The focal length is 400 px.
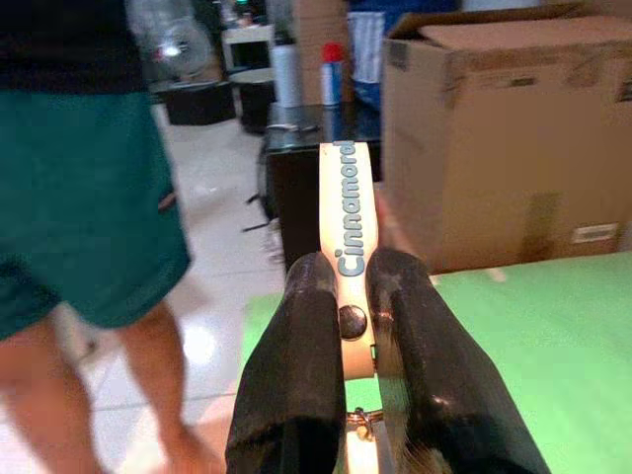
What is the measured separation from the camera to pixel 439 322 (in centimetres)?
6.8

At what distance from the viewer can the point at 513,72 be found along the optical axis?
50.4cm

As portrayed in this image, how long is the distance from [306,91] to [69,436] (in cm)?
108.8

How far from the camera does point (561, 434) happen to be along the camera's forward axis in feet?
1.268

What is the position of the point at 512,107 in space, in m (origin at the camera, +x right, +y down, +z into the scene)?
(0.259, -0.179, 0.524)

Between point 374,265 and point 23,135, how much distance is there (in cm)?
46.7

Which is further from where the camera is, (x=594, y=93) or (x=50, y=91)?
(x=594, y=93)

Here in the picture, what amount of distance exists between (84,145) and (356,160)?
440mm

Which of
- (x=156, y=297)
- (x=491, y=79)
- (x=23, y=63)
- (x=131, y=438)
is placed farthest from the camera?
(x=131, y=438)

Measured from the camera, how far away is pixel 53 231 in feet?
1.523

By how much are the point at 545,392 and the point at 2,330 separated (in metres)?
0.670

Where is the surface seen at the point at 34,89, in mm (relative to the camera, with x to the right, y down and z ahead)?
(-291, -157, 406)

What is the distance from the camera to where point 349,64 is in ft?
4.038

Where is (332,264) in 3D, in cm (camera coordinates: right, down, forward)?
(0.4, 0.6, 10.2)

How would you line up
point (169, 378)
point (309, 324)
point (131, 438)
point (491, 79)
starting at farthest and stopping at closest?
1. point (131, 438)
2. point (169, 378)
3. point (491, 79)
4. point (309, 324)

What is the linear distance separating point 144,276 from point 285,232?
0.532 metres

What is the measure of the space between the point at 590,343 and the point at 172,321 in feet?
2.244

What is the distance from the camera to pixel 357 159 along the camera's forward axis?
0.395 feet

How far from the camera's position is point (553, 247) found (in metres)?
0.656

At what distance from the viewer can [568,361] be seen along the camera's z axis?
461 mm

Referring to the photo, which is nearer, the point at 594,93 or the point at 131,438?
the point at 594,93

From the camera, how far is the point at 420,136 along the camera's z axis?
2.112 ft
